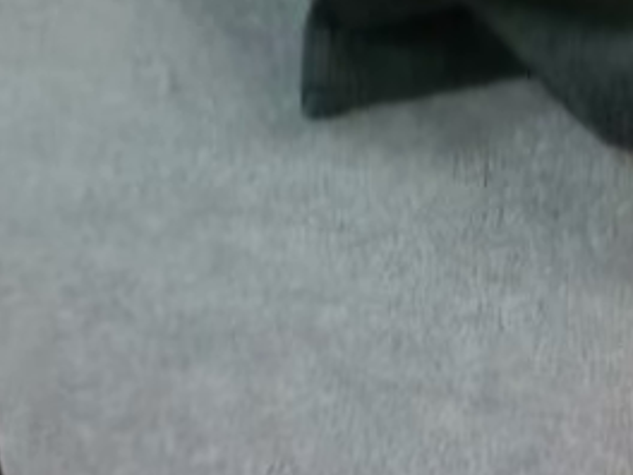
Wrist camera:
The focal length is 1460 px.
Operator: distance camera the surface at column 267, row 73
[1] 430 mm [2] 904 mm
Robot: 1
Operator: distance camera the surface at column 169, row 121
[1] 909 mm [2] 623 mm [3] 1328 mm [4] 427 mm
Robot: 4
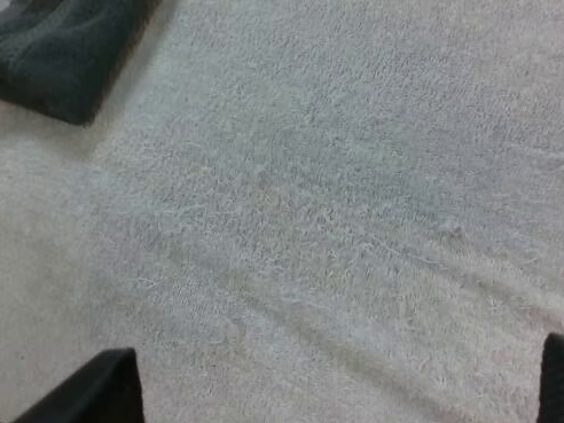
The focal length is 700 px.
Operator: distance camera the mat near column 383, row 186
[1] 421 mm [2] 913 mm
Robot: 1
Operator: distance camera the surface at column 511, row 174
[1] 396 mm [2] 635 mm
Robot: 1
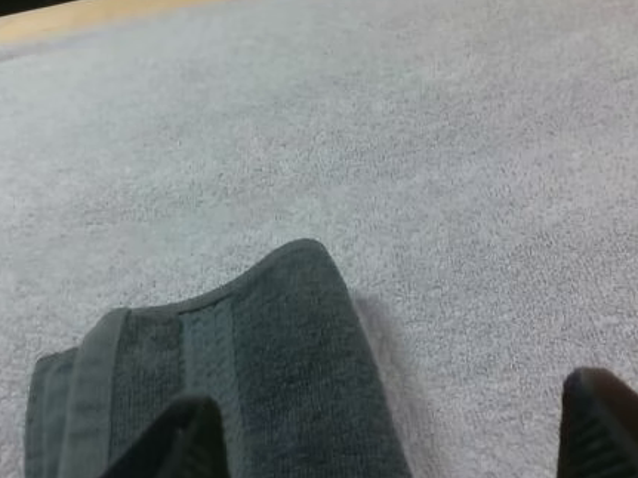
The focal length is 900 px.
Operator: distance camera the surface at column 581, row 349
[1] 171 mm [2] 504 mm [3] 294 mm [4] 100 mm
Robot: 3
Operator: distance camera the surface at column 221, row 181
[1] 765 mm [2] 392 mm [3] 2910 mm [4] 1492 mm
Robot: 2
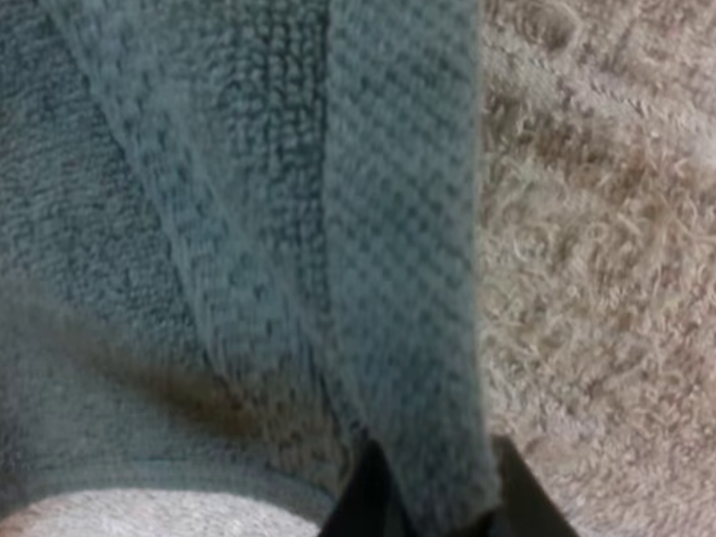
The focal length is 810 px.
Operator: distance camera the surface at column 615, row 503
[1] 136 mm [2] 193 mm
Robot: 2
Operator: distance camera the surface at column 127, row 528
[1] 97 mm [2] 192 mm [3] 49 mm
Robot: 2
